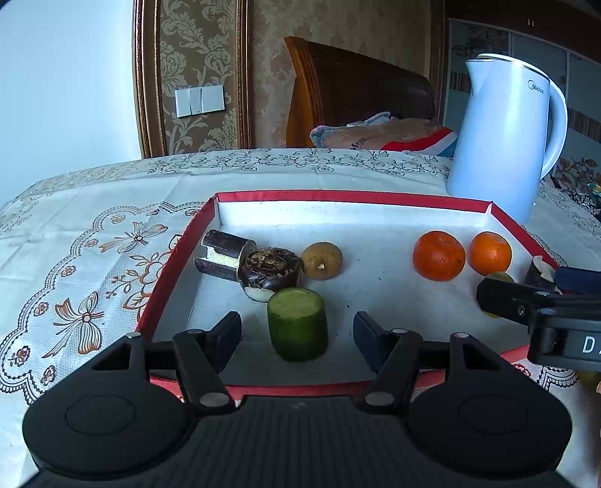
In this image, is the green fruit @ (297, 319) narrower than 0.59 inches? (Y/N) N
